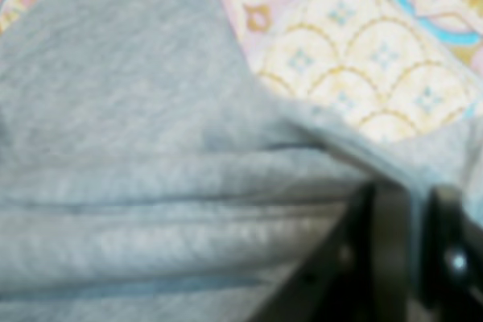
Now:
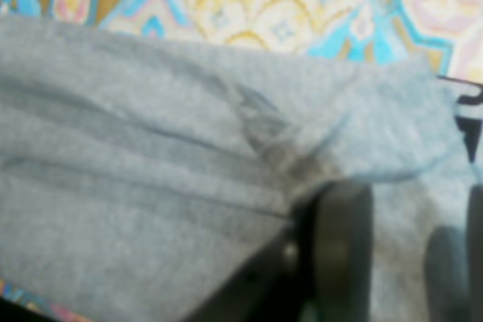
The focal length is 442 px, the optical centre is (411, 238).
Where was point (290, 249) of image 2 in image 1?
on the gripper
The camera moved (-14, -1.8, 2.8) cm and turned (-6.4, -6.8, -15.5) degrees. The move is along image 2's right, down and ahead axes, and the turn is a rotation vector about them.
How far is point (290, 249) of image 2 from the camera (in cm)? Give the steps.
Same point in image 1: it moves with the camera, so can't triangulate
Depth ≈ 9.0 cm
